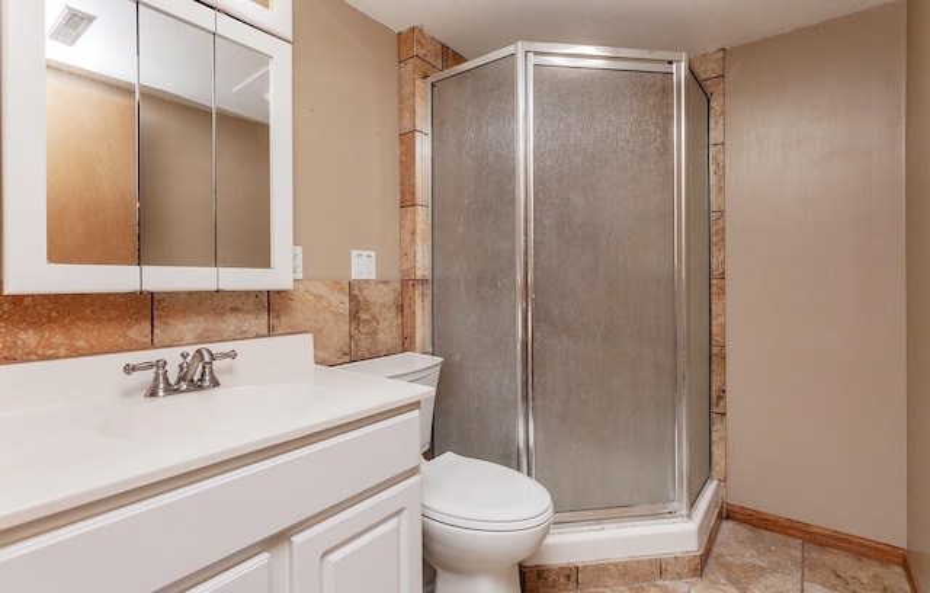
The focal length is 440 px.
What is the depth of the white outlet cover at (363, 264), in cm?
179.3
